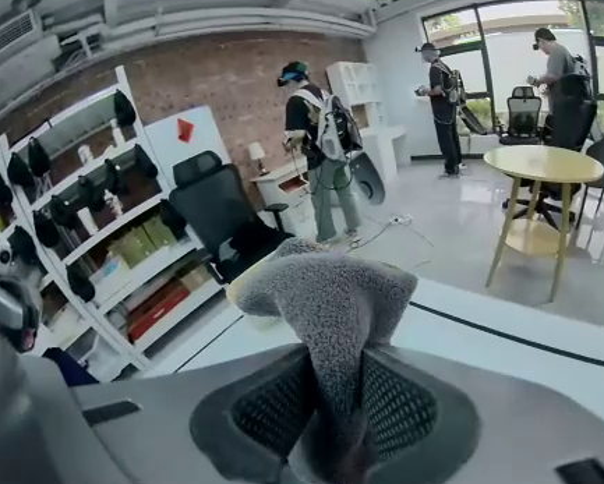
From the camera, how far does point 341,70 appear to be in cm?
267.1

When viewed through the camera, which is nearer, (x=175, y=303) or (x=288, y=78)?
(x=288, y=78)

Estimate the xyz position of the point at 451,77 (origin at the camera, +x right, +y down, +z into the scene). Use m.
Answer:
(1.744, -2.050, 1.775)

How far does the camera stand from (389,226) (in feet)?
6.493

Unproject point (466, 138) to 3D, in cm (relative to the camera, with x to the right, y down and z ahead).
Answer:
(280.6, -183.4, 277.0)

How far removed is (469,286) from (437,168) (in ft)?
8.853

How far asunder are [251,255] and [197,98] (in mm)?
1967

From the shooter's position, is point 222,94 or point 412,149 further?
point 412,149

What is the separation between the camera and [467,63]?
222.9 centimetres

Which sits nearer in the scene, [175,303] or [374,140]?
[175,303]

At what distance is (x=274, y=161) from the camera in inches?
106.94

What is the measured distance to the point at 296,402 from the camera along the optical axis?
0.272 ft

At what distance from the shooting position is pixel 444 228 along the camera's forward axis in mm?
1636

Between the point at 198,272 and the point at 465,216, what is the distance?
2580mm

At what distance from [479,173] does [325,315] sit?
3476 mm

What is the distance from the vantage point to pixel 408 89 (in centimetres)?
310.3

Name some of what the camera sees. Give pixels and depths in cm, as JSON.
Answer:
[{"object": "cloth", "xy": [334, 290], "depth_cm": 9.0}]

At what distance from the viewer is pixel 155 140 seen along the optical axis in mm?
1391
